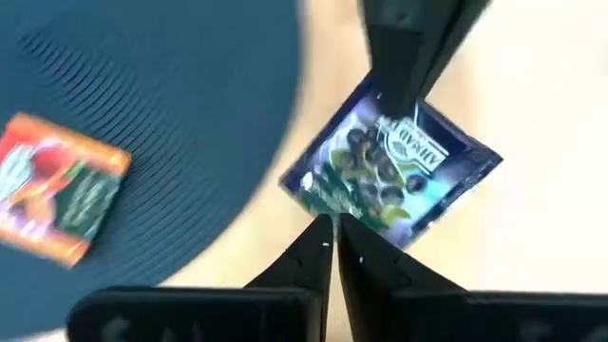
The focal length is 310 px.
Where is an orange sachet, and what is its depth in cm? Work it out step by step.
Pixel: (62, 185)
Opposite edges: (26, 251), (72, 131)
Apparent size = sqrt((72 - 26)^2 + (251 - 131)^2) = 129 px
True size: about 7.3 cm
Distance = focal length * true size / apparent size = 310 * 7.3 / 129 = 17.5 cm
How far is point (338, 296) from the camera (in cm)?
18.5
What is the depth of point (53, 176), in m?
0.179
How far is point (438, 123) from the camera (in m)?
0.126
